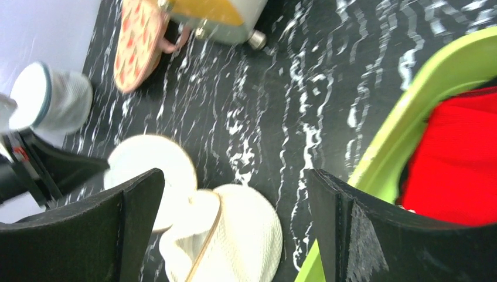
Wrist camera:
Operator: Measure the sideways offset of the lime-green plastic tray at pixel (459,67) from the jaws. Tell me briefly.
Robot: Approximately 20.1cm right.
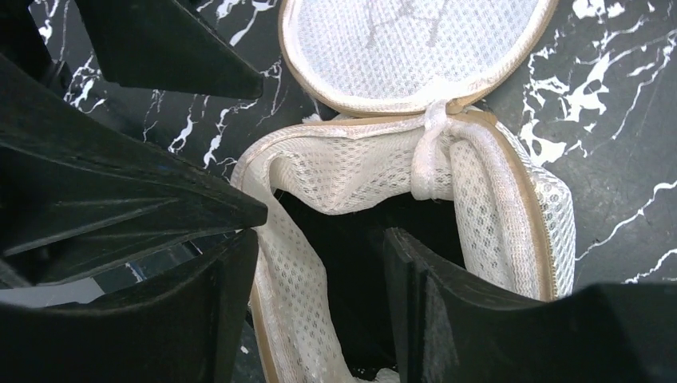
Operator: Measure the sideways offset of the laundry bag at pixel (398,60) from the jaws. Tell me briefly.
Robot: Approximately 4.4cm right.
